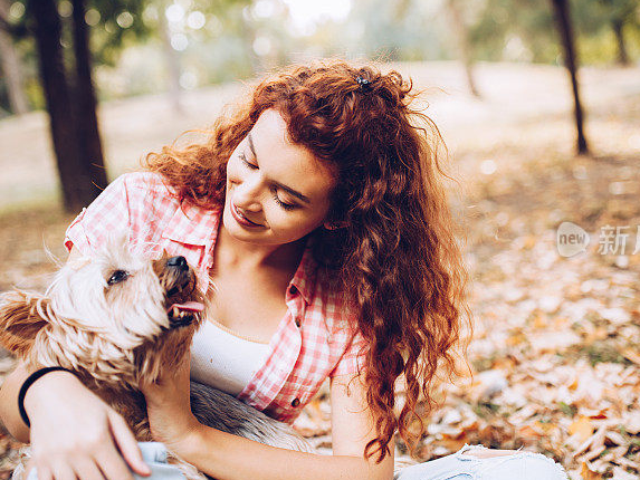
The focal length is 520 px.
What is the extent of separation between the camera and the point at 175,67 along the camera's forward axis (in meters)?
25.5

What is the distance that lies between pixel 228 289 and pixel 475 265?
3.83 m

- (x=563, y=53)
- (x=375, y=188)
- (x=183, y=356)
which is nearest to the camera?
(x=183, y=356)

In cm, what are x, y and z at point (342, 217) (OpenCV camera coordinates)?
(9, -9, 208)

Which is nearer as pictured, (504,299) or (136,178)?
(136,178)

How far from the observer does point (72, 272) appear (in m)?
1.68

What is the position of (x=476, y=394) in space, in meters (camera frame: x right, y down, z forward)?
(1.02, 1.01, 3.29)

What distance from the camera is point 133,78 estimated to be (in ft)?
159

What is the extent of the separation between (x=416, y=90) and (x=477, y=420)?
199 cm

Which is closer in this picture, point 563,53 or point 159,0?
point 563,53

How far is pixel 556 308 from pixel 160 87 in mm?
52397

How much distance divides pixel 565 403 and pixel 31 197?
12.9 meters

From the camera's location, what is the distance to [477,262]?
5387mm

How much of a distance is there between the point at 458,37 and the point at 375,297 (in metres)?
21.5

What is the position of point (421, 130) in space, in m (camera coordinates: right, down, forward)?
(0.43, -0.46, 2.15)

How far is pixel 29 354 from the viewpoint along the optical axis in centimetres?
165

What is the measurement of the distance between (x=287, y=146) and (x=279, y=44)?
49482 mm

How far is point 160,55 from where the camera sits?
49.9m

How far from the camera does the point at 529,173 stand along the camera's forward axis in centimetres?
814

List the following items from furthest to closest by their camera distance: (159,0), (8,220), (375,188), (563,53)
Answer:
(159,0), (8,220), (563,53), (375,188)

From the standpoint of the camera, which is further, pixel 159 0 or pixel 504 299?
pixel 159 0

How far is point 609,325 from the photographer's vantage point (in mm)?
3743

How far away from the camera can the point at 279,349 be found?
199cm
